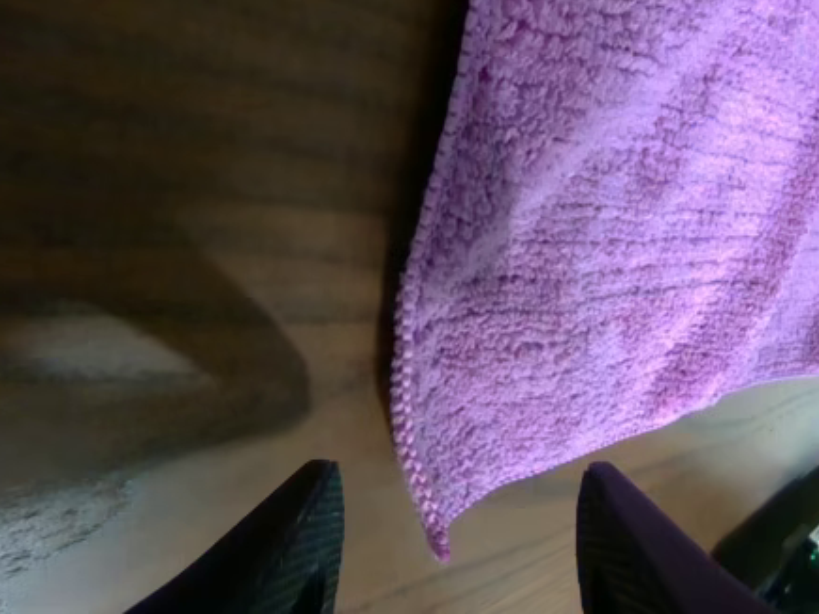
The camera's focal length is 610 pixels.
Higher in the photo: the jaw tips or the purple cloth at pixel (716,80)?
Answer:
The purple cloth at pixel (716,80)
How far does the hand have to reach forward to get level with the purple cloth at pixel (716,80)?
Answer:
7.0 centimeters
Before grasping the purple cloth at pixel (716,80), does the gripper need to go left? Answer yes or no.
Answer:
No
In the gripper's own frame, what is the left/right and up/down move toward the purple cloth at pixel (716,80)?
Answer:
5.9 centimeters to the right, then 5.2 centimeters up
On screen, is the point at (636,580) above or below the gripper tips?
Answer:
Below
